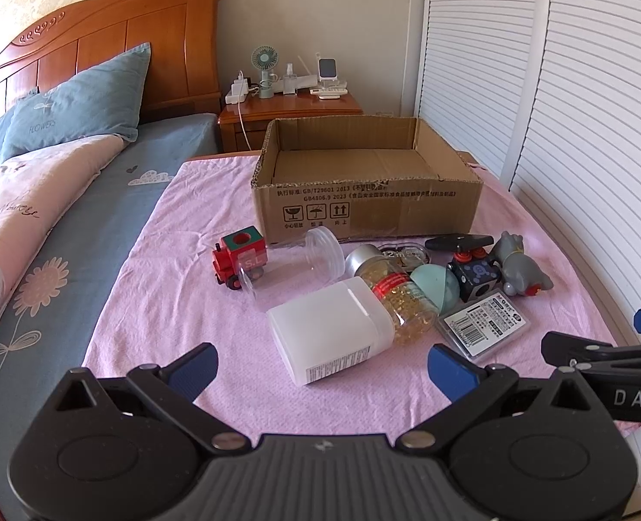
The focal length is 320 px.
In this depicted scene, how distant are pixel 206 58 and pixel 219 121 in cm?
29.3

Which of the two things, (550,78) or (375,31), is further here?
(375,31)

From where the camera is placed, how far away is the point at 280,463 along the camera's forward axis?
5.2 cm

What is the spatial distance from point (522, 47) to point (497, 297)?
0.68 meters

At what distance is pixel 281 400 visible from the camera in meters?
0.22

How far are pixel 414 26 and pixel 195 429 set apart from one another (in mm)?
1485

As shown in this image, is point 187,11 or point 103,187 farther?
point 187,11

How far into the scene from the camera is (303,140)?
1.669 ft

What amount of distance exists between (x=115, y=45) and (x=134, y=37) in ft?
0.29

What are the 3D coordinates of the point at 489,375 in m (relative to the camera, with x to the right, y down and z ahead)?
(0.053, 0.036, 0.087)

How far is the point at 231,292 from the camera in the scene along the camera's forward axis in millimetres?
304

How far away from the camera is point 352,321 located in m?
0.23

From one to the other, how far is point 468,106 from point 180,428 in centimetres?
109.0

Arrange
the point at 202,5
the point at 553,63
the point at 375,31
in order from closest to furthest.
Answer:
the point at 553,63 → the point at 202,5 → the point at 375,31

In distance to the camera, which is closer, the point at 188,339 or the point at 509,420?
the point at 509,420

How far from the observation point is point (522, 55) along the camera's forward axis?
541 millimetres

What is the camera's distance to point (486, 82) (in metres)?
0.74

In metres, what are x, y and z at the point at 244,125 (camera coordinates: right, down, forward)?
(-0.241, -0.431, 0.943)

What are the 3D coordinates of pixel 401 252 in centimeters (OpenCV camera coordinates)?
(8.4, -0.8, 32.8)

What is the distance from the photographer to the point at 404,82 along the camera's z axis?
48.69 inches

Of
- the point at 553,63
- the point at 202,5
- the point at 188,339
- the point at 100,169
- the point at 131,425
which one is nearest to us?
the point at 131,425

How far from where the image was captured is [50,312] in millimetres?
374

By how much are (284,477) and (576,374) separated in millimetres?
89
